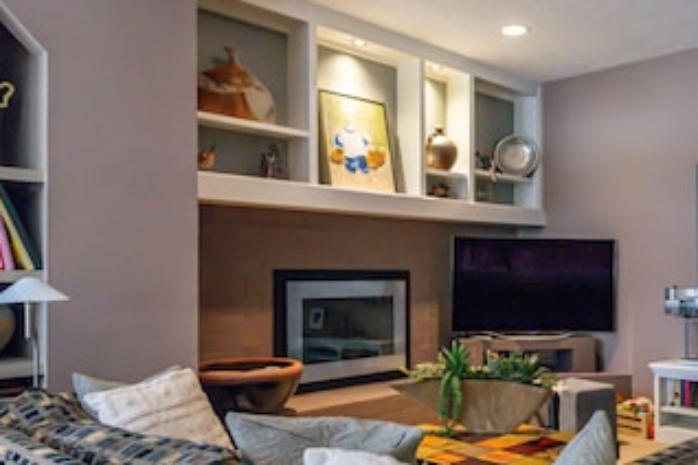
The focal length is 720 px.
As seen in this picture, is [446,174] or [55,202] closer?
[55,202]

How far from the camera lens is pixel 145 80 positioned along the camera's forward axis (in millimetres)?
3341

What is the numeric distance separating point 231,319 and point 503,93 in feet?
9.42

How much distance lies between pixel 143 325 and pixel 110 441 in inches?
57.6

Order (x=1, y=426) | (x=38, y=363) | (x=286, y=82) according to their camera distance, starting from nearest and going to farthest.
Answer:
1. (x=1, y=426)
2. (x=38, y=363)
3. (x=286, y=82)

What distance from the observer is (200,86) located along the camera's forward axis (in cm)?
399

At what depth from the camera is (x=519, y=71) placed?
212 inches

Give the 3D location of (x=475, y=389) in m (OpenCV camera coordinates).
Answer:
(0.48, 0.59, 2.63)

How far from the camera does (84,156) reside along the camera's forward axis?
313cm

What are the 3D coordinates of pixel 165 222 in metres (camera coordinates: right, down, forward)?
(-0.76, -0.03, 3.33)

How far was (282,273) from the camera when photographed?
14.8 ft

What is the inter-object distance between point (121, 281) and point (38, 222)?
1.20 ft

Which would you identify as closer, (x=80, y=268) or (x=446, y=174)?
(x=80, y=268)

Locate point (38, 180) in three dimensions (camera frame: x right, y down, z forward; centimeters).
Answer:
(-114, -18, 304)

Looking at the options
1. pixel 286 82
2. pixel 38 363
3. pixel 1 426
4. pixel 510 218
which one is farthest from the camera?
pixel 510 218

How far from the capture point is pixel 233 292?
4.30 metres

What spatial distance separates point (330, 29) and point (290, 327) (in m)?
1.76

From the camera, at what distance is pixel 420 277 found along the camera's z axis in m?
5.26

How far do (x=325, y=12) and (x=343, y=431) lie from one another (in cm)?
312

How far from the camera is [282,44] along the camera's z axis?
4439mm

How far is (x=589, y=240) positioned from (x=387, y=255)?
1507 mm

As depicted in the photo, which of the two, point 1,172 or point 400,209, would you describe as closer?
point 1,172

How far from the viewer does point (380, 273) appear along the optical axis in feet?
16.4
